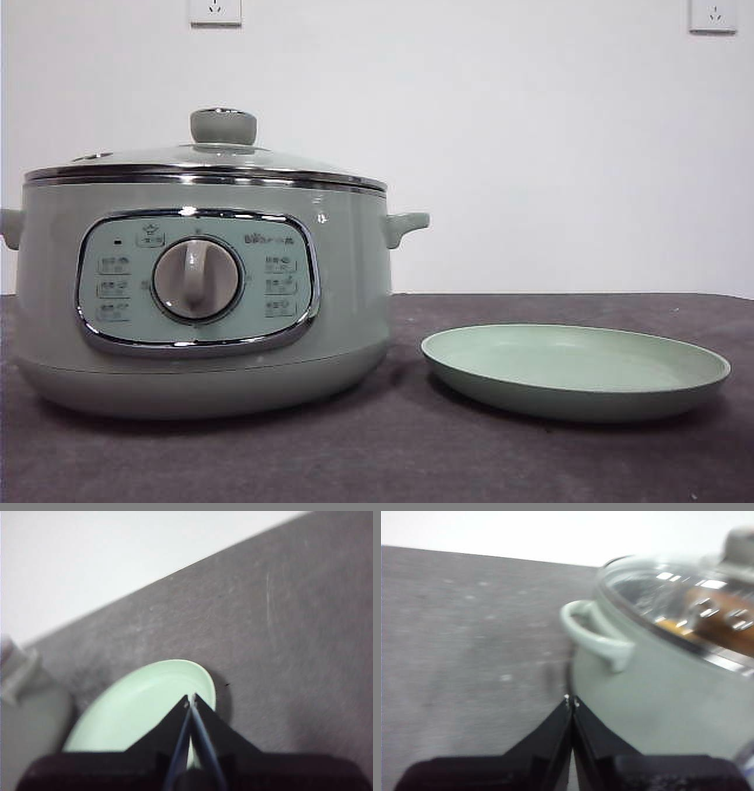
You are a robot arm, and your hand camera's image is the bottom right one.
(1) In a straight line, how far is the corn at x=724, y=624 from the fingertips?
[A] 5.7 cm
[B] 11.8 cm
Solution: B
